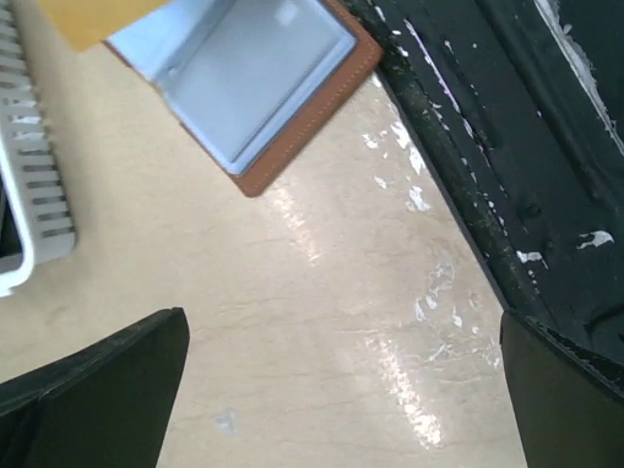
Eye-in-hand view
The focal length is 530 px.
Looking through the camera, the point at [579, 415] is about 3.5 in away.
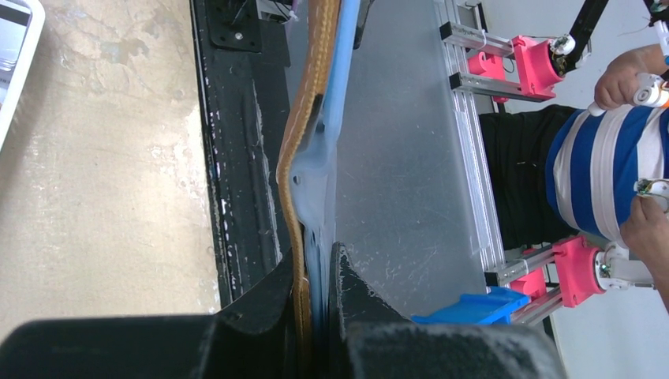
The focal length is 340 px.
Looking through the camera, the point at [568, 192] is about 36.2 in away.
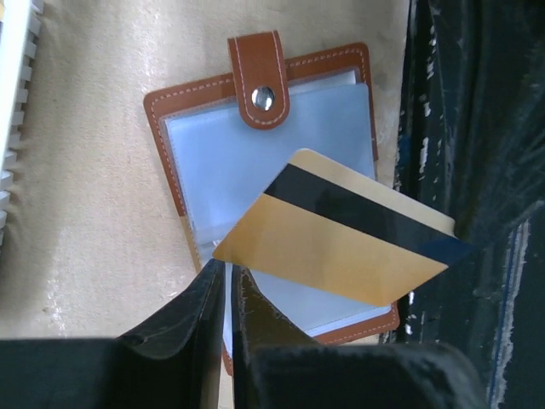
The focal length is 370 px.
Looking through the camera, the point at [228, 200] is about 6.8 in away.
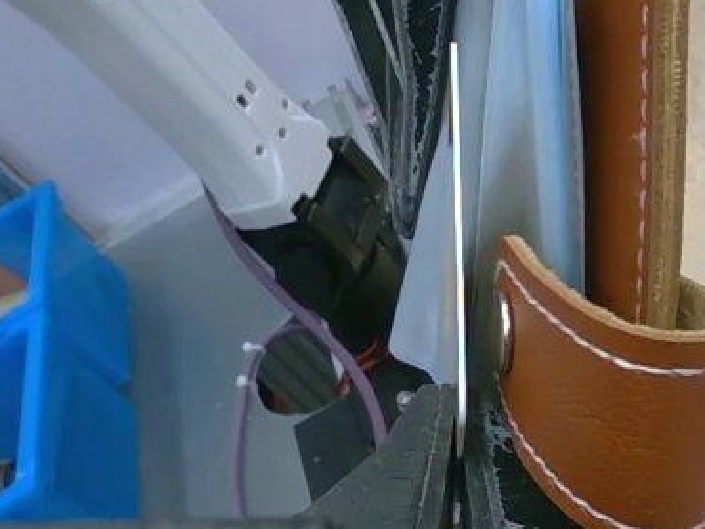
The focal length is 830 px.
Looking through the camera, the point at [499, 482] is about 3.8 in away.
